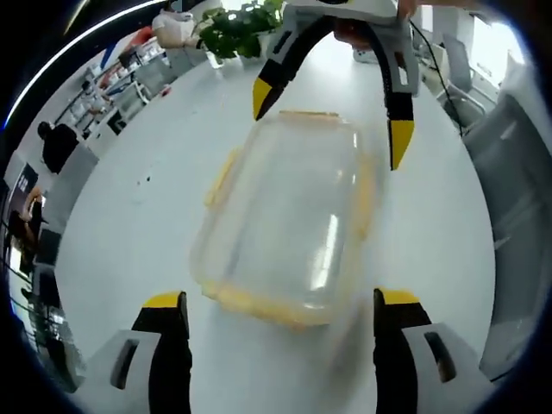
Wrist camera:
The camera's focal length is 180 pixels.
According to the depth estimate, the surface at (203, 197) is 22.9 cm from the camera.
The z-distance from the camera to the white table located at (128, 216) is 25.0 cm.
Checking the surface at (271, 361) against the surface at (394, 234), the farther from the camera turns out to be the surface at (394, 234).
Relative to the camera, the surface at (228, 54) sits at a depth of 47.7 cm.
